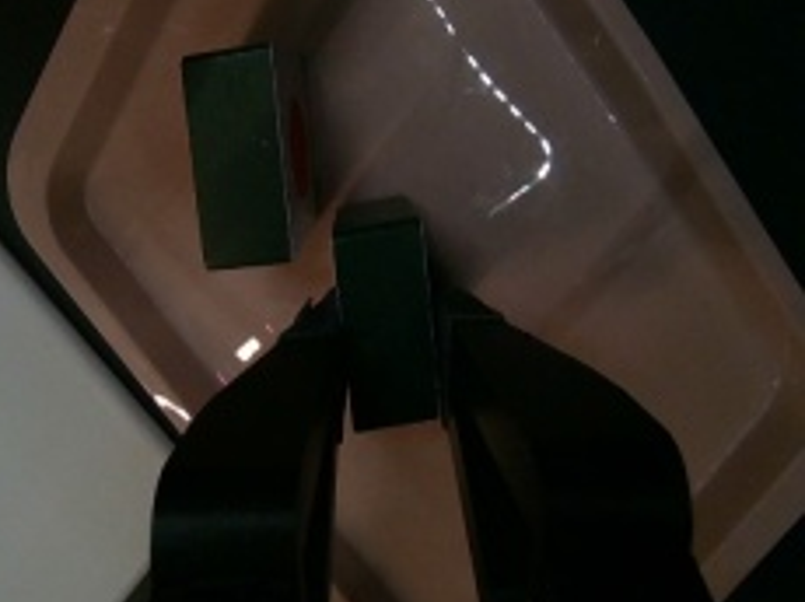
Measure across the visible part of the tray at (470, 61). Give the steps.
True span ≈ 19.8 cm
Edges: (66, 29), (776, 255)
Span in the image = √((776 - 66)² + (255 - 29)²) = 745 px
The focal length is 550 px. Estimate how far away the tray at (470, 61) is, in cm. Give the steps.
Distance from the camera = focal length × true span / span in the image = 550 × 19.8 / 745 = 14.6 cm
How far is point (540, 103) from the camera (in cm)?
15.1
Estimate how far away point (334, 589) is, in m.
0.17
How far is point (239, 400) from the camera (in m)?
0.09
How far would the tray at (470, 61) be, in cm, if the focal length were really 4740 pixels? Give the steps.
Distance from the camera = focal length × true span / span in the image = 4740 × 19.8 / 745 = 126.0 cm
